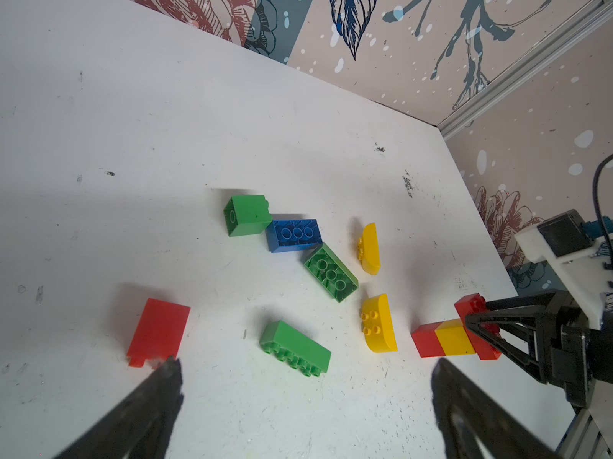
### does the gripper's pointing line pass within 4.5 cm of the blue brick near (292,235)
No

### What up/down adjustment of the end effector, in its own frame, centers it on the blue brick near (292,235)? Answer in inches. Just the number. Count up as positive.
-2.4

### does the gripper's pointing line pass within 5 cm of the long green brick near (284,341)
No

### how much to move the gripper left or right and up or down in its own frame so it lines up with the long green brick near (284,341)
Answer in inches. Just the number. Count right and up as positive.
-0.7, -4.3

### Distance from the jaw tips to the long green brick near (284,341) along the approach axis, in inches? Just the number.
4.1

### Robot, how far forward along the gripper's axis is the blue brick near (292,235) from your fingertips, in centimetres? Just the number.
20.5

